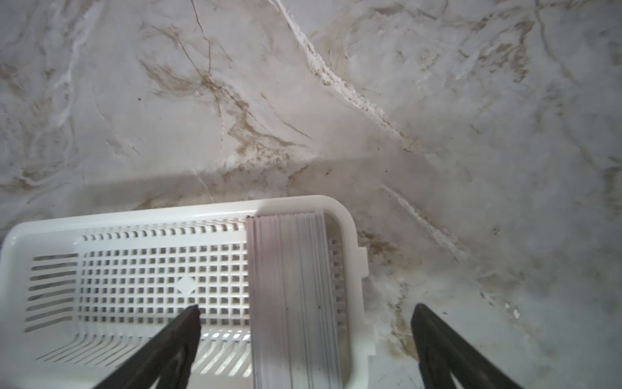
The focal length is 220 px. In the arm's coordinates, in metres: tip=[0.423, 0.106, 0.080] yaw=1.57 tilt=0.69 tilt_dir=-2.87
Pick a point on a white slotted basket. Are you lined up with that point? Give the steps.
White slotted basket: at (134, 216)
Spot straight below the gripper: (310, 312)
Error right in the picture ≈ -0.125 m
Error up in the picture ≈ 0.045 m
Picture right, in the arm's axes = (cos(yaw), sin(yaw)) = (cos(1.57), sin(1.57)) = (0.001, 1.000)
Picture up, in the arm's axes = (-sin(yaw), cos(yaw)) = (-1.000, 0.001)
Move = error right * picture right + error up * picture up = -0.125 * (0.001, 1.000) + 0.045 * (-1.000, 0.001) = (-0.045, -0.125) m
Target = tip + move = (0.423, 0.106) + (-0.045, -0.125) = (0.378, -0.019) m
Length of the move = sqrt((-0.045)^2 + (-0.125)^2) = 0.133 m
Lined up (within 0.02 m)? 0.133 >= 0.02, so no
